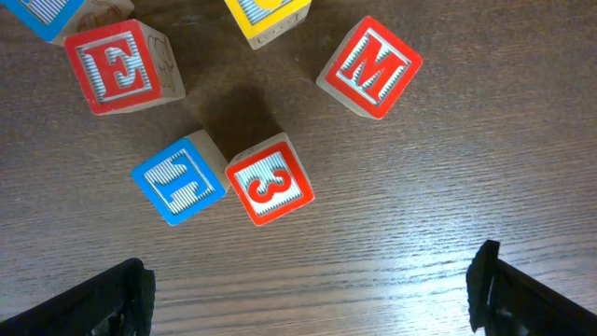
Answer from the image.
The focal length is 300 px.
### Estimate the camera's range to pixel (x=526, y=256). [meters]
It's 0.183 m away.

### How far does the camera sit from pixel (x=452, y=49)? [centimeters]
15.2 cm from the camera.

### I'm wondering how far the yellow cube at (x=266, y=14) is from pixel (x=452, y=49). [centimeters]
Around 9.8 cm, point to point.

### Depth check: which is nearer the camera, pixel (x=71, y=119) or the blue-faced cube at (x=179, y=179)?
The blue-faced cube at (x=179, y=179) is nearer the lens.

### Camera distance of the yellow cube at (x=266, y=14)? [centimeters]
It's 11.6 cm away.

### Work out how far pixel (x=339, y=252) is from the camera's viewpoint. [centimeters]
17.5 cm from the camera.

